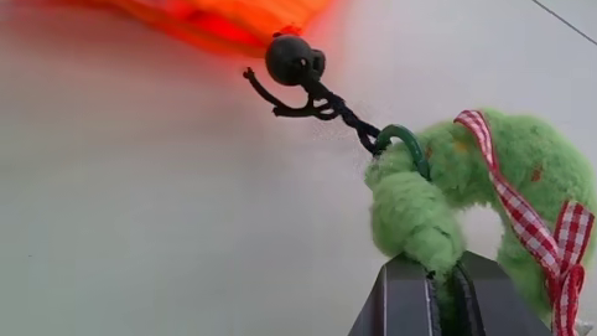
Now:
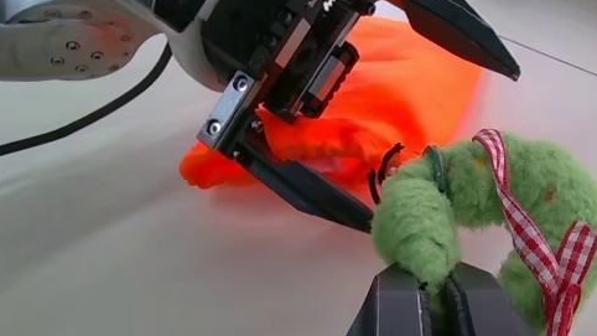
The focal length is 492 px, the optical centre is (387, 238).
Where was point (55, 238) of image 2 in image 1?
out of view
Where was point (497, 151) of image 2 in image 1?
moved
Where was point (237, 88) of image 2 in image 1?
out of view
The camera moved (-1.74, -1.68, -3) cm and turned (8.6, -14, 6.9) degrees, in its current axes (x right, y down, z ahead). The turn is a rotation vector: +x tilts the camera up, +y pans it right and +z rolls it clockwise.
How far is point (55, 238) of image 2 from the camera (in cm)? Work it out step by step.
Same point in image 1: out of view, so can't triangulate
Depth by eye ≈ 25.3 cm
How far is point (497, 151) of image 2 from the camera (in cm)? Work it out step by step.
Same point in image 1: it moved, so can't triangulate
Depth by eye ≈ 12.0 cm
